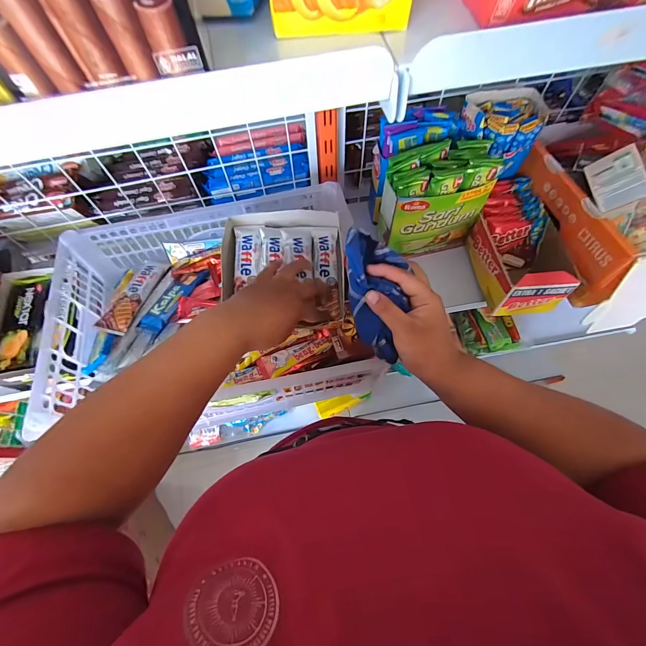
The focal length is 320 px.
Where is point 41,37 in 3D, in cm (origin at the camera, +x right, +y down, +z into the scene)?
(-13.9, -14.1, 15.7)

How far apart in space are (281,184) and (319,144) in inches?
4.46

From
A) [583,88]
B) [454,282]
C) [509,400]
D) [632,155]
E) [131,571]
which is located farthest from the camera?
[454,282]

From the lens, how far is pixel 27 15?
149 millimetres

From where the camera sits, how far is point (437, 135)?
0.495m

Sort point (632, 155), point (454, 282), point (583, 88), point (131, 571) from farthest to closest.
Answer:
point (454, 282)
point (583, 88)
point (632, 155)
point (131, 571)

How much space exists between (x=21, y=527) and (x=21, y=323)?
1.517ft

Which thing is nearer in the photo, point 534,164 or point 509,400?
point 509,400

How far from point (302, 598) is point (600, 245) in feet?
1.866

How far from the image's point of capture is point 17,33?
0.154 metres

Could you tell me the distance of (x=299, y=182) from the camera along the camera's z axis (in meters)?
0.639

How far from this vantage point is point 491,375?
1.107 ft

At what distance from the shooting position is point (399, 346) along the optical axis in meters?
0.341

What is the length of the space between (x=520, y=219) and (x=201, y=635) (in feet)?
2.112

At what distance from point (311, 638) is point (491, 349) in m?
0.865

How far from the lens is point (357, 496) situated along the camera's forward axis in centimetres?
23.0

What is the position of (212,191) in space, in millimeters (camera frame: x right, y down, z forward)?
(-213, -254, 612)

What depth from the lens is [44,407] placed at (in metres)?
0.377

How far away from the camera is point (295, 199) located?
52.0 centimetres

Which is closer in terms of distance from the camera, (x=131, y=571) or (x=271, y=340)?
(x=131, y=571)

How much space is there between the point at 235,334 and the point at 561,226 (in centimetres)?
54.7

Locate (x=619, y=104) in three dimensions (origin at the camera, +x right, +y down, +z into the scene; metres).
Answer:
(0.411, -0.303, 0.440)

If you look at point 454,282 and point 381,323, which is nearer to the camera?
point 381,323
